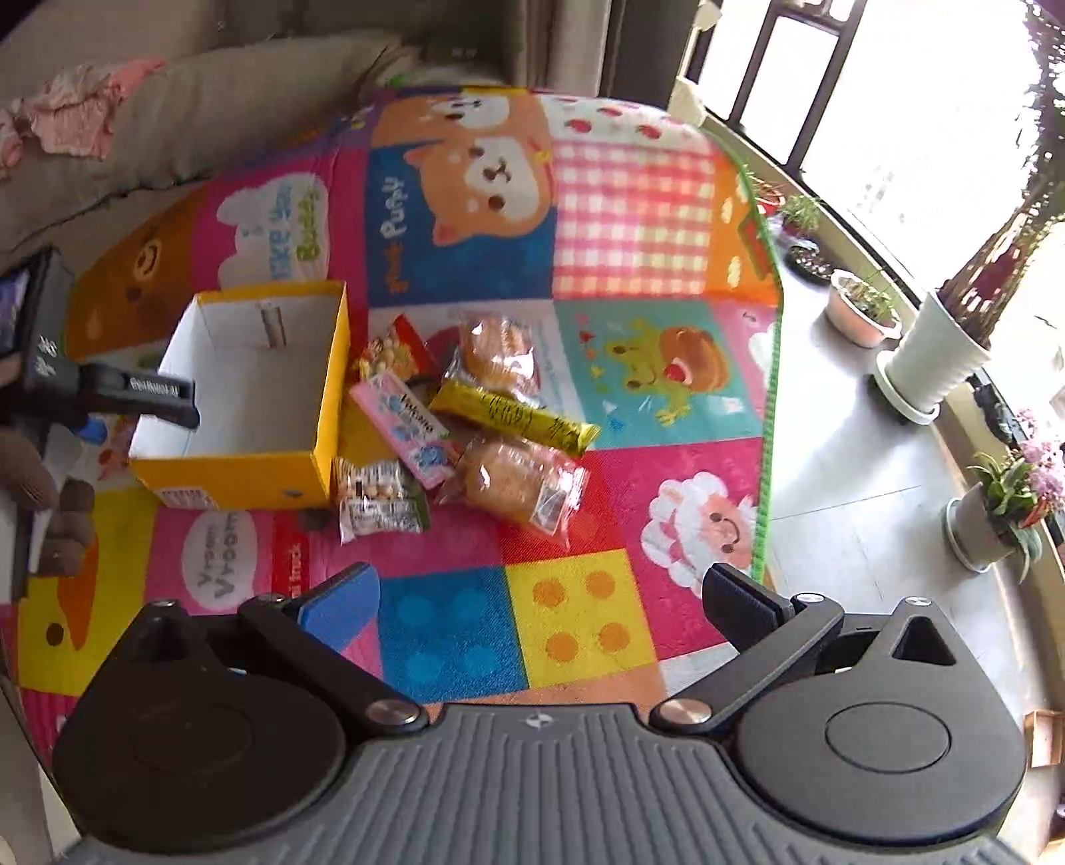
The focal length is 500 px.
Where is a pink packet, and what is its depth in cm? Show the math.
Location: (409, 426)
Endpoints: (388, 443), (429, 410)
Size in pixels = sqrt((429 - 388)^2 + (443 - 410)^2) = 53 px
Real size: about 4.4 cm
Distance from the camera = focal length * real size / size in pixels = 500 * 4.4 / 53 = 41.5 cm
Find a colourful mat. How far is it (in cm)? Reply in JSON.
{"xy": [466, 632], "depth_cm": 33.5}
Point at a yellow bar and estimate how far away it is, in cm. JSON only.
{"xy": [512, 416], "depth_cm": 39.6}
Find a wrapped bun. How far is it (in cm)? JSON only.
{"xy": [519, 486], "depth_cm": 36.5}
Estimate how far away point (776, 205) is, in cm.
199.9
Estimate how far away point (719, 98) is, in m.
2.50
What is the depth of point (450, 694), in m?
0.31
